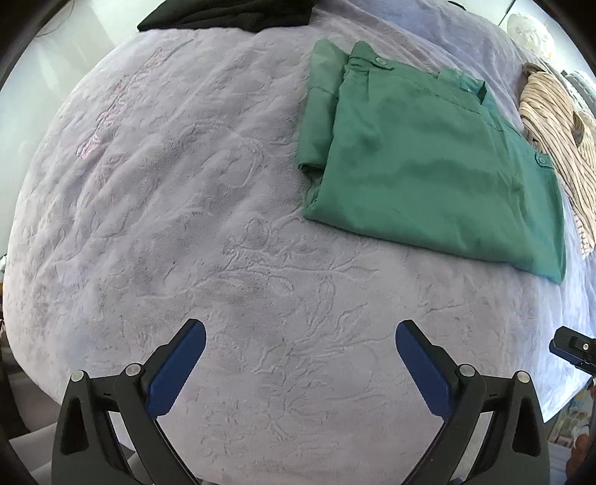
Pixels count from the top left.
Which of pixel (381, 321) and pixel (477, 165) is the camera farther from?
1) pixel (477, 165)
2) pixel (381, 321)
1) pixel (477, 165)
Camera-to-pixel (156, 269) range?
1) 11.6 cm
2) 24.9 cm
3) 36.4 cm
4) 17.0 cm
4) 17.0 cm
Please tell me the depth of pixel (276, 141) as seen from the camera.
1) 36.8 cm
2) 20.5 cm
2) 20.5 cm
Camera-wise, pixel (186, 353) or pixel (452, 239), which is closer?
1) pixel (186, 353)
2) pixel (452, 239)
1) pixel (186, 353)
